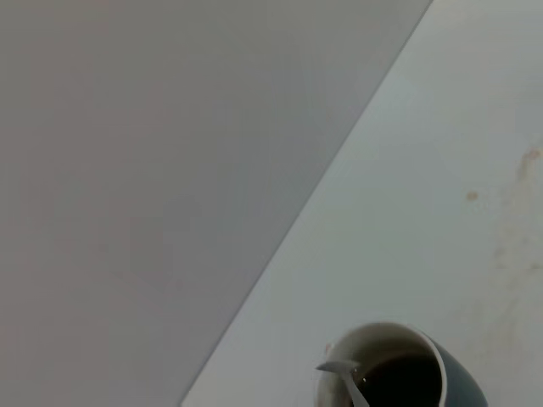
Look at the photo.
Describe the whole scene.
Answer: A cup holding a dark liquid, with a utensil handle or spoon sticking out of it, sits at the bottom of the view on a pale surface. The surface has some brownish stains on the right, and a plain grey area fills the upper left beyond a slanted edge.
In terms of distance to the camera, which is greater: the surface at (19, 351) or the surface at (177, 296)? Answer in JSON.
Answer: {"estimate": "surface at (177, 296)"}
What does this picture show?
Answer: It shows a cup with dark contents and a spoon-like utensil in it, on a pale, stained surface beside a plain grey area.
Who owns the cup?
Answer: The photo can't tell me that.
Tell me the distance from the viewpoint to the cup located at (397, 372). Give it in centimetres. Round it. Answer in JSON.
Answer: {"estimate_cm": 36}
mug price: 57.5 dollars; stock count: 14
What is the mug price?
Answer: 57.5 dollars
depth from camera for the spoon located at (346, 380)
Give it in centimetres. Round it. Answer in JSON.
Answer: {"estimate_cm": 35}
Straight-line distance, the spoon located at (346, 380) to the surface at (61, 41)? Give it in centimetres. Round it. Answer in JSON.
Answer: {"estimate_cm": 30}
